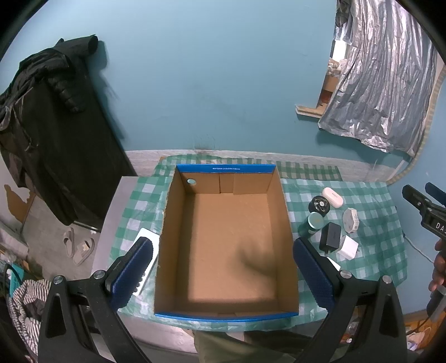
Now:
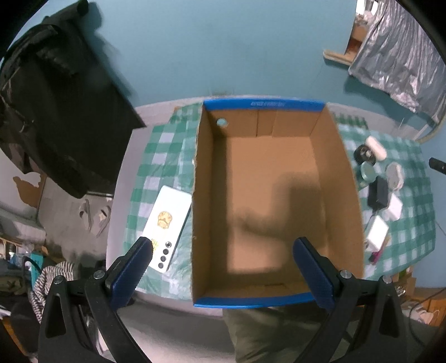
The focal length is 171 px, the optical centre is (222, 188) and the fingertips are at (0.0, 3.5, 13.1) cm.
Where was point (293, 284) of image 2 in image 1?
[241, 314]
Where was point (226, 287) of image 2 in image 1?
[186, 311]
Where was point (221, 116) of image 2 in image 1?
[190, 177]
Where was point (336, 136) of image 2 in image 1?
[282, 196]
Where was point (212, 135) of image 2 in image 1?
[184, 190]
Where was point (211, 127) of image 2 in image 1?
[183, 185]
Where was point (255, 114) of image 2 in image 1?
[217, 176]
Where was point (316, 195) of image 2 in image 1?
[268, 243]
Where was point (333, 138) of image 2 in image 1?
[280, 197]
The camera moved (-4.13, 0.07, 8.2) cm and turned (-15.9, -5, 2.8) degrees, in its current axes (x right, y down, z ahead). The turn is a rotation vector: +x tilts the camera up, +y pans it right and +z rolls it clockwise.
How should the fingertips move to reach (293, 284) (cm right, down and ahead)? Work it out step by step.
In image 1: (241, 314)
Lens distortion: too large to triangulate
Depth ≈ 23.3 cm
Right of the camera ≈ 11.8 cm
Down from the camera ≈ 15.8 cm
From the fingertips = (right, down, depth) - fingertips = (11.8, 15.8, 23.3) - (0.0, 3.5, 13.1) = (11.8, 12.3, 10.2) cm
Would closing now pinch that exact spot? no
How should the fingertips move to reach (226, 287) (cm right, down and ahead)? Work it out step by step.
In image 1: (186, 311)
Lens distortion: too large to triangulate
Depth ≈ 24.6 cm
Right of the camera ≈ 0.7 cm
Down from the camera ≈ 16.2 cm
From the fingertips = (right, down, depth) - fingertips = (0.7, 16.2, 24.6) - (0.0, 3.5, 13.1) = (0.7, 12.7, 11.5) cm
Would closing now pinch that exact spot? no
